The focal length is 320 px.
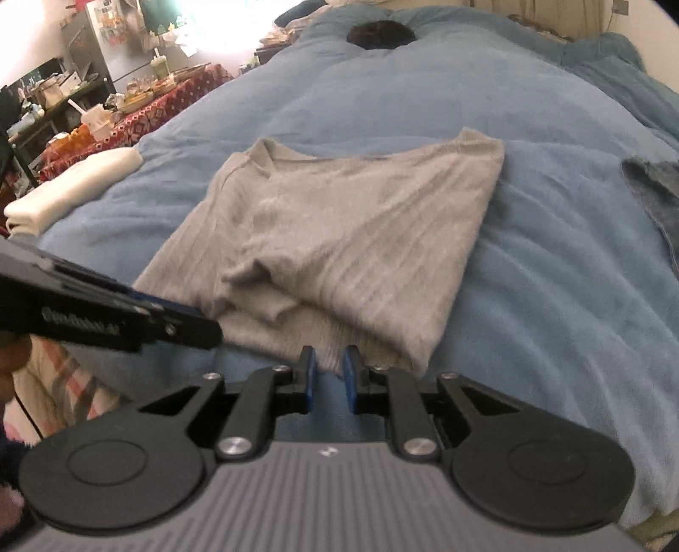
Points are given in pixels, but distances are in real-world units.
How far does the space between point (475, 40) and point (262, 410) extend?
92.5 cm

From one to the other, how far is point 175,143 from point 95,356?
1.172 ft

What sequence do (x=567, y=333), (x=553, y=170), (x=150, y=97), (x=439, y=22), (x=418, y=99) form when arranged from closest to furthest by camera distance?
(x=567, y=333) → (x=553, y=170) → (x=418, y=99) → (x=439, y=22) → (x=150, y=97)

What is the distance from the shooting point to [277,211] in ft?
0.75

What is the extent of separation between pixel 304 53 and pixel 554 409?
101.9 centimetres

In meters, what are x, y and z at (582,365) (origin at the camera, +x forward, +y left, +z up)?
(0.108, -0.116, -0.039)

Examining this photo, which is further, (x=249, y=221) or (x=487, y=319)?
(x=249, y=221)

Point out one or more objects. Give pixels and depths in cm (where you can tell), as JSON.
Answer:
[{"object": "grey sweater", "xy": [339, 229], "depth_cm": 18.6}, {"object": "blown-out window", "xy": [229, 30]}]

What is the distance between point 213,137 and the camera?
1.298 feet

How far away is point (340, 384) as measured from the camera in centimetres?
13.3

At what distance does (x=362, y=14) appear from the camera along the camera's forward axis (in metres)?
1.08

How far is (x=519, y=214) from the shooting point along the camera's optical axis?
176 millimetres

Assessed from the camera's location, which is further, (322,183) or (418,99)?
(418,99)

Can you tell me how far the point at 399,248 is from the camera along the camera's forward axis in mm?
168

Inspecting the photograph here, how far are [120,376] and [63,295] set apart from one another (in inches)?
3.84

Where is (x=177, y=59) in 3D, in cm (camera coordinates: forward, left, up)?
(215.8, 142.2, 206.1)

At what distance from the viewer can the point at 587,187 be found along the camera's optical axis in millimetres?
174

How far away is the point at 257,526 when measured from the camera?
1.52 inches
